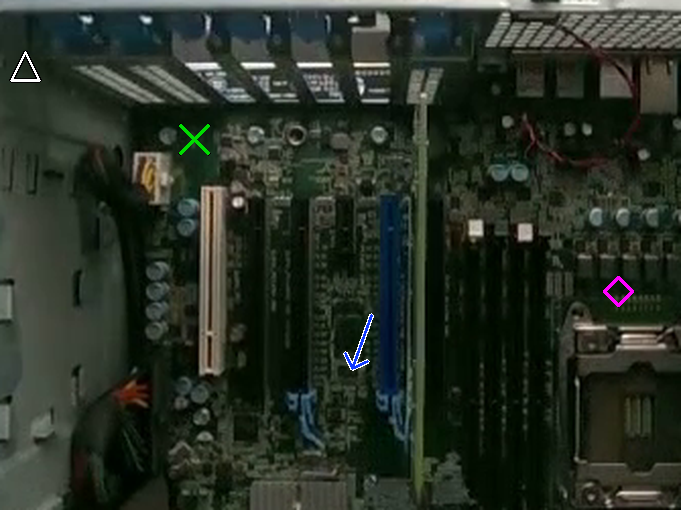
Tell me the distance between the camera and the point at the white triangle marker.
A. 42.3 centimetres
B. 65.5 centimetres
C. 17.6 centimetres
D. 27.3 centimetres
D
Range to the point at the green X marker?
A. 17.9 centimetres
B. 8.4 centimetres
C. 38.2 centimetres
C
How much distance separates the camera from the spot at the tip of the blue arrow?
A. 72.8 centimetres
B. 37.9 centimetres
B
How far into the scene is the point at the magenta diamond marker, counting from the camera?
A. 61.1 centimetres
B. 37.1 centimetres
B
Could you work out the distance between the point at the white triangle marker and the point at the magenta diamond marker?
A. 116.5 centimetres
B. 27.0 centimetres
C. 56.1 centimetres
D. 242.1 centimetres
B
